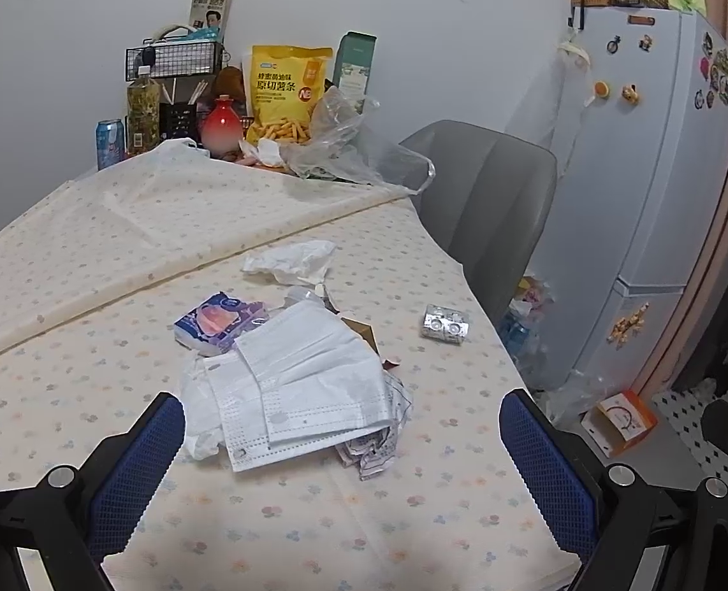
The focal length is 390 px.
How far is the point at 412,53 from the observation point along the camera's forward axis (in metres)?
1.038

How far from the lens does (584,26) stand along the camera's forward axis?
3.117 feet

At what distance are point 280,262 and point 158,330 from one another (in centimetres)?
14.0

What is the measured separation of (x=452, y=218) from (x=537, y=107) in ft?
2.142

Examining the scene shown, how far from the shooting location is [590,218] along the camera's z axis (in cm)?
110.3

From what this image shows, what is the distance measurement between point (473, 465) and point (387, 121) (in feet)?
3.640

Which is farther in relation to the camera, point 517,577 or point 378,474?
point 378,474

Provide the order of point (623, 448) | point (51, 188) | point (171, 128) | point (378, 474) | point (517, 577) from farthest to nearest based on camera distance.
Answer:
point (623, 448), point (51, 188), point (171, 128), point (378, 474), point (517, 577)

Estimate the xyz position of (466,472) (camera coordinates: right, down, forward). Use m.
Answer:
(0.073, 0.123, 0.247)

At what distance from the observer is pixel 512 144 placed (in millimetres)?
855

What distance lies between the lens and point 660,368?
1.220 meters

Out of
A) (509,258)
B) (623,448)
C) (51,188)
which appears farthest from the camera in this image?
(623,448)

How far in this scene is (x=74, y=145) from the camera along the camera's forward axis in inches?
37.11

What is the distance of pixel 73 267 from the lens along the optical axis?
365 mm

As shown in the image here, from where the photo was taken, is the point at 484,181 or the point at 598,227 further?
the point at 598,227

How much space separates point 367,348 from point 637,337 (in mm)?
1317

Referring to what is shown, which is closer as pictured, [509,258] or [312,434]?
[312,434]

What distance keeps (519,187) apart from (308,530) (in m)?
0.803

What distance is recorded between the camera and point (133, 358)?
281 millimetres

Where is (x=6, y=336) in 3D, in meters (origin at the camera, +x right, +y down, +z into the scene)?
(-0.317, 0.040, 0.239)

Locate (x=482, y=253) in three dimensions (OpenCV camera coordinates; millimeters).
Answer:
(275, -96, 873)

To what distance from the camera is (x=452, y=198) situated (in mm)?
947

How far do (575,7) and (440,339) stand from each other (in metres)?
1.392
